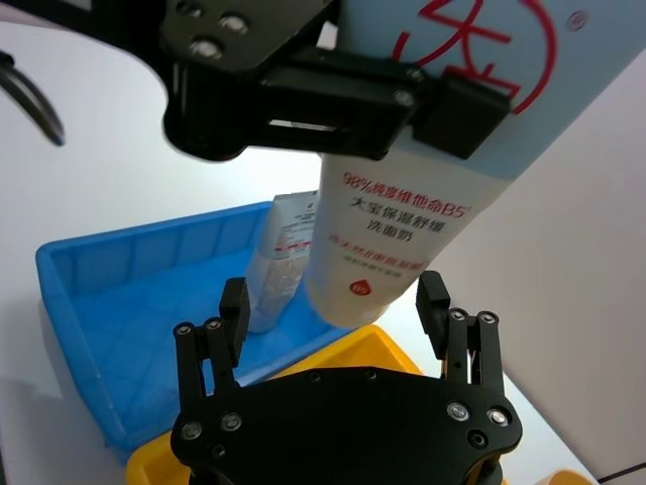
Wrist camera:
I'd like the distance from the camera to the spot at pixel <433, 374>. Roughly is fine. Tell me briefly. About 0.46 metres from the camera.
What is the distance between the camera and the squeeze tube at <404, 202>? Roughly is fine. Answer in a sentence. The camera is 0.12 metres from the squeeze tube at <404, 202>.
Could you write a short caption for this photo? A black gripper holds a face-wash tube above blue and yellow bins.
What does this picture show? It shows black robotic grippers, one of them holding a white and pale blue tube with red and dark Chinese writing, over plastic bins on a white surface.
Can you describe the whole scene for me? A black mechanical gripper at the top grips a white and pale blue cosmetic tube, while another black gripper with two open fingers fills the bottom of the view. Behind them, a blue plastic bin with another pale tube in it and a yellow bin sit on a white surface. The background is a plain, pale wall, with a bit of something orange in the lower right corner.
